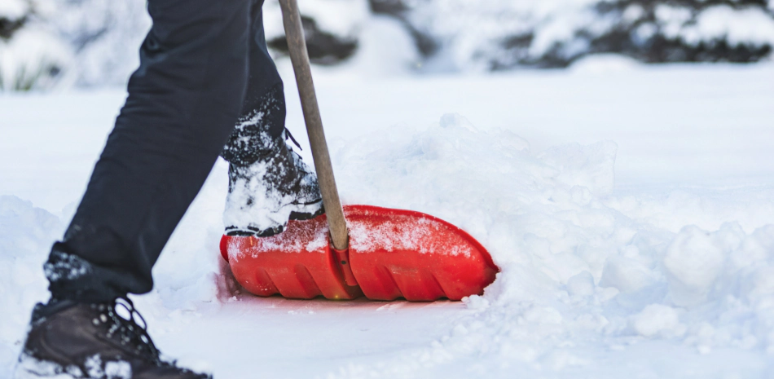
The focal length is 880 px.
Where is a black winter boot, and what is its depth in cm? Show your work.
Position in the image: (93, 345)
Endpoints: (28, 336), (210, 376)
Size in pixels = √((210 − 28)² + (376 − 336)²) = 186 px
Actual size ≈ 24.9 cm
Distance = focal length × actual size / size in pixels = 880 × 24.9 / 186 = 117.8 cm
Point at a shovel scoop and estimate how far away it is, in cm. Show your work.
Position in the image: (365, 259)
Endpoints: (223, 257), (490, 259)
Size in pixels = √((490 − 223)² + (259 − 257)²) = 267 px
Actual size ≈ 47.4 cm
Distance = focal length × actual size / size in pixels = 880 × 47.4 / 267 = 156.2 cm
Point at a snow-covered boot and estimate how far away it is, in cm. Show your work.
Position in the image: (270, 192)
Endpoints: (226, 226), (306, 165)
Size in pixels = √((306 − 226)² + (226 − 165)²) = 101 px
Actual size ≈ 17.4 cm
Distance = focal length × actual size / size in pixels = 880 × 17.4 / 101 = 151.6 cm
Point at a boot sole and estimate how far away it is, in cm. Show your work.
Position in the image: (294, 215)
Endpoints: (226, 235), (323, 206)
Size in pixels = √((323 − 226)² + (235 − 206)²) = 101 px
Actual size ≈ 18.0 cm
Distance = focal length × actual size / size in pixels = 880 × 18.0 / 101 = 156.8 cm
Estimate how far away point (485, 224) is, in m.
1.584
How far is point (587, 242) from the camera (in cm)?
156.6
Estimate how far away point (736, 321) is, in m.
1.251
